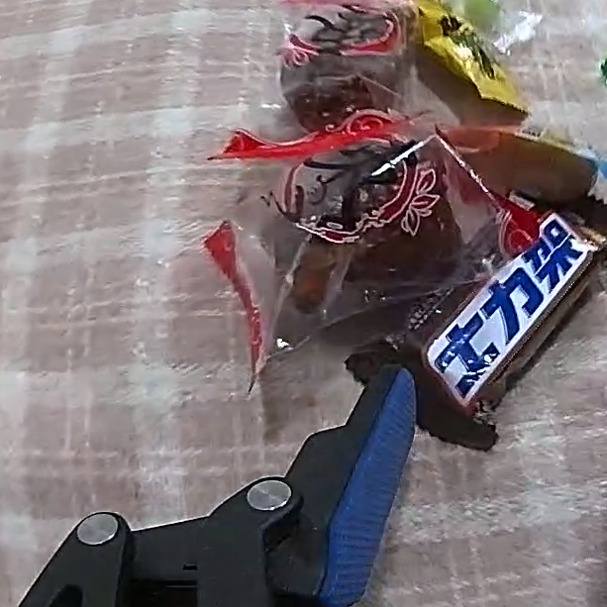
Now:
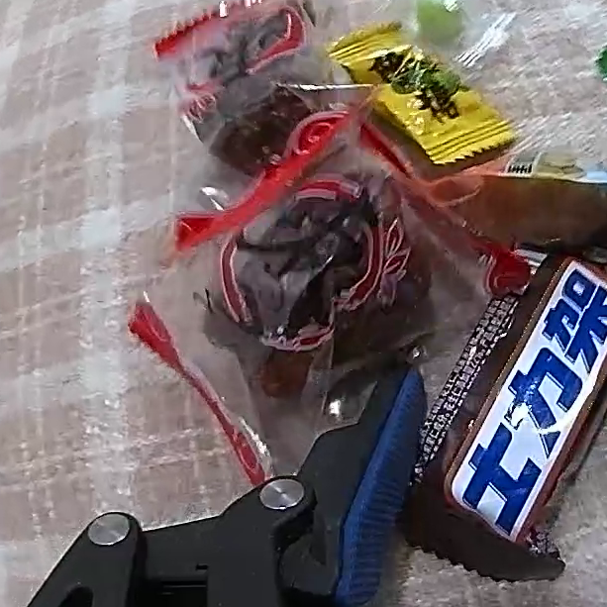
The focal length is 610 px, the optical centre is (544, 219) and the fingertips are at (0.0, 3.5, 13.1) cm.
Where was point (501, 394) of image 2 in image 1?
[480, 292]
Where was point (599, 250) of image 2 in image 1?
[574, 214]
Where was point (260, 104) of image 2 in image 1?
[338, 83]
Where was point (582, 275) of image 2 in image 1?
[559, 224]
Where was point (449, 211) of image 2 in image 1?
[471, 168]
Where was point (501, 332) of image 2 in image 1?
[490, 255]
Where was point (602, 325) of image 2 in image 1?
[567, 262]
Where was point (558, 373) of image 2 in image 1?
[527, 287]
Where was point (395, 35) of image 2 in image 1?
[447, 11]
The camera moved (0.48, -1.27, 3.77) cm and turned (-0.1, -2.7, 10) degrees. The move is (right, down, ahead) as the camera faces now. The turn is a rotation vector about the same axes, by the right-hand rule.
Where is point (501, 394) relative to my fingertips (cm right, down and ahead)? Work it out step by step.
Match in image 1: (480, 292)
Lens distortion: small
Without the rotation = (480, 292) rotated by (0.1, 2.7, -10) degrees = (522, 298)
Parallax in y = 298 − 394 = -96 px
Pixels from centre = 298 − 219 = 79 px
Depth = (focal length × move down − pixels from centre × move ahead) ÷ parallax = (610 × (-1.27) − 79 × 3.77) ÷ (-96) = (-774.7 − 297.83) ÷ (-96) = -1072.53 ÷ (-96) = 11.2 cm
Right of the camera = (x − centre x) × depth ÷ focal length = (501 − 544) × 11.2 ÷ 610 = -0.8 cm
Down from the camera = (y − centre y) × depth ÷ focal length = (394 − 219) × 11.2 ÷ 610 = 3.2 cm
Offset = (right, down, depth) − fingertips = (-0.8, 3.2, 11.2) − (0.0, 3.5, 13.1) = (-0.8, -0.3, -1.9) cm
Between the fingers? yes
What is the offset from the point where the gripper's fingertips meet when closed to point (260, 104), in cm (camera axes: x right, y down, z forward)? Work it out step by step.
Match in image 1: (338, 83)
Lens distortion: noticeable, but triangulation still works here
Without the rotation = (338, 83) rotated by (0.1, 2.7, -10) degrees = (349, 119)
Parallax in x = 349 − 260 = 89 px
Pixels from centre = 349 − 544 = -195 px
Depth = (focal length × move right − pixels from centre × move ahead) ÷ parallax = (610 × 0.48 − (-195) × 3.77) ÷ 89 = (292.8 − (-735.15)) ÷ 89 = 1027.95 ÷ 89 = 11.6 cm
Right of the camera ≈ -5.9 cm
Down from the camera ≈ -2.4 cm
Offset = (right, down, depth) − fingertips = (-5.9, -2.4, 11.6) − (0.0, 3.5, 13.1) = (-5.9, -5.9, -1.5) cm
Between the fingers? no
